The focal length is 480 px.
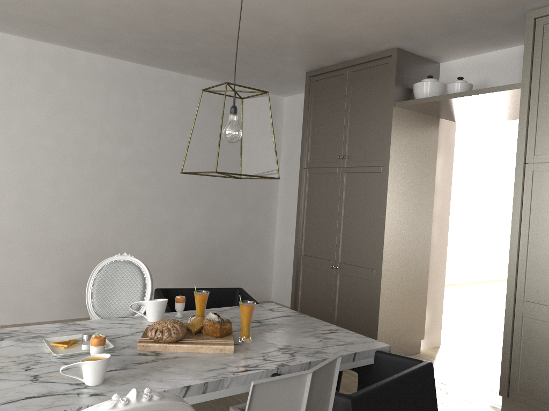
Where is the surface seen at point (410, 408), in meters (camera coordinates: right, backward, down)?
(0.48, -1.69, 0.72)

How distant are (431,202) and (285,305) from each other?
7.15 ft

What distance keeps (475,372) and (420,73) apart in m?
2.31

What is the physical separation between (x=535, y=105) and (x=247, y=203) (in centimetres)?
317

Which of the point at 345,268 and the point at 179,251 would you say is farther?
the point at 179,251

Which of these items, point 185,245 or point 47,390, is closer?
point 47,390

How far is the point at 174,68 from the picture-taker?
4542 millimetres

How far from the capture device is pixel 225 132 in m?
1.97

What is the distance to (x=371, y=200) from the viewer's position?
3704mm

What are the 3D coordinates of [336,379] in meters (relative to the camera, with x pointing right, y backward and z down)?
(0.18, -1.41, 0.52)

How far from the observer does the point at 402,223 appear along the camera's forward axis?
3.67 m

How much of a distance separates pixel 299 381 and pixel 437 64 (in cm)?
329

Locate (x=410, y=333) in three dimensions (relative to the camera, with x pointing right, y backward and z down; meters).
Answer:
(1.09, -3.79, 1.02)

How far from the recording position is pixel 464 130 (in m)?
7.60

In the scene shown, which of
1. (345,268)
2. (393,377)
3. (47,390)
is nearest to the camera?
(47,390)

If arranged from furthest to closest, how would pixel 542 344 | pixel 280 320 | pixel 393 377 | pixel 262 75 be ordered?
pixel 262 75 > pixel 542 344 > pixel 280 320 > pixel 393 377

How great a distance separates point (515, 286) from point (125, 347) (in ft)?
7.18

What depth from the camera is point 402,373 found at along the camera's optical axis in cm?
170

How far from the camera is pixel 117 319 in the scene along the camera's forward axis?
2193 mm

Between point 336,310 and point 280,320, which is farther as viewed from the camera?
point 336,310

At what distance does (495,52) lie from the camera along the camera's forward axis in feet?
11.4

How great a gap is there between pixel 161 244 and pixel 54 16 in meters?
2.23

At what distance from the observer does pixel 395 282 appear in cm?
365
